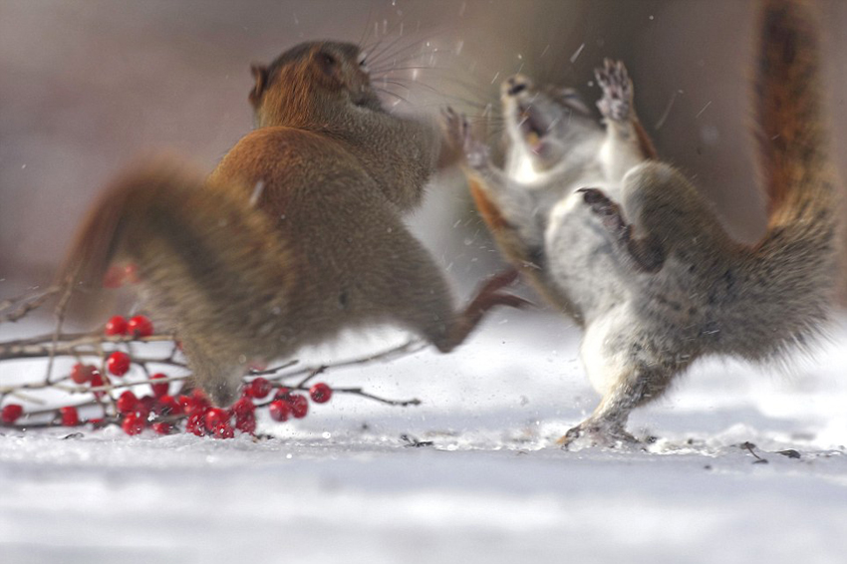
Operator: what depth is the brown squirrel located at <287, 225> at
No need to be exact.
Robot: Close to 46 cm.
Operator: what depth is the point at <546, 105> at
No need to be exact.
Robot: Close to 59 cm.
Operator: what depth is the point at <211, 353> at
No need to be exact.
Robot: Close to 46 cm.
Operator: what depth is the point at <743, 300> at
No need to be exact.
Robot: Close to 51 cm.
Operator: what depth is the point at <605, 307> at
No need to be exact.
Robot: Close to 52 cm.
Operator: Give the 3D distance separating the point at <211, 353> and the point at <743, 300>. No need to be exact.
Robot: approx 22 cm
